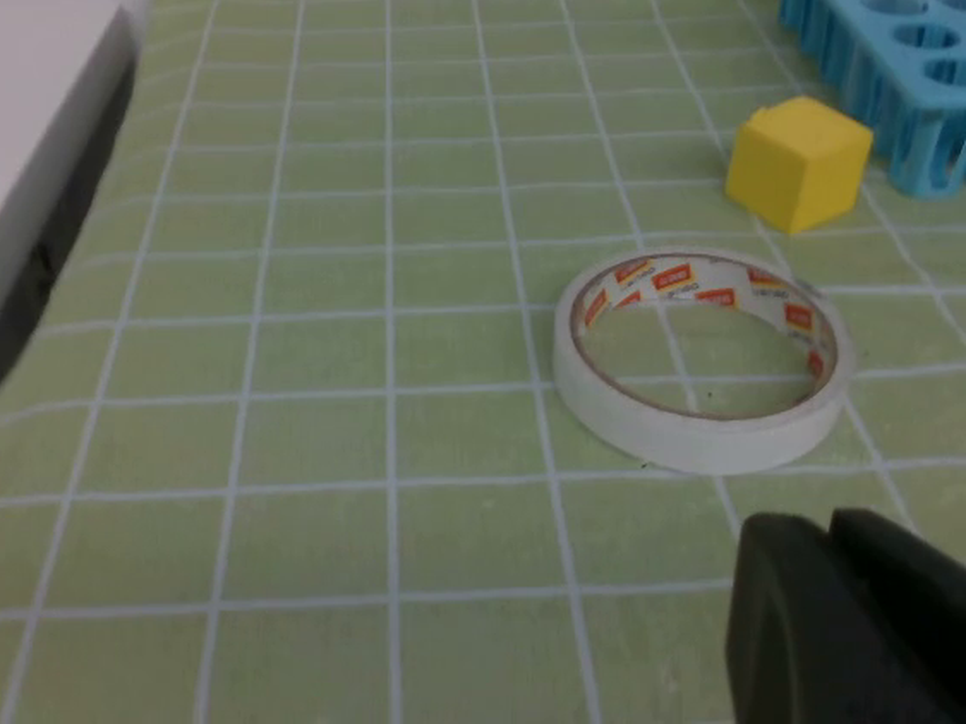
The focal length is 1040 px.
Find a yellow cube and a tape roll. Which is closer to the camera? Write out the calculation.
Yellow cube: at (800, 153), depth ≈ 39.4 cm
Tape roll: at (688, 441), depth ≈ 31.1 cm
Comparison: 31.1 < 39.4
Closer: tape roll
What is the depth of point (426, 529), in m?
0.305
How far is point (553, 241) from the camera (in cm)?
41.7
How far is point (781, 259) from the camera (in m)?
0.401
